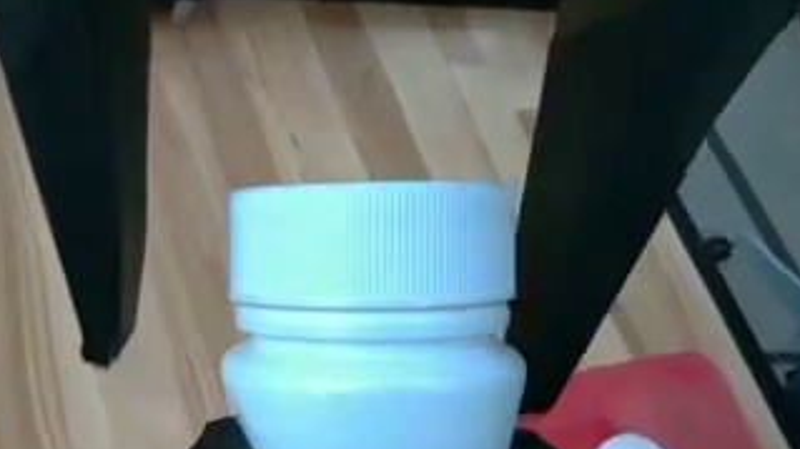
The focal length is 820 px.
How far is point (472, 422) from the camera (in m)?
0.09
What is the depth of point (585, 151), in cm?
9.5
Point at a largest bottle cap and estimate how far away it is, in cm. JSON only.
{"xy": [342, 247], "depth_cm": 8.9}
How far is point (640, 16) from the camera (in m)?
0.09
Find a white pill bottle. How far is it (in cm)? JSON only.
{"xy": [369, 372], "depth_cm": 8.8}
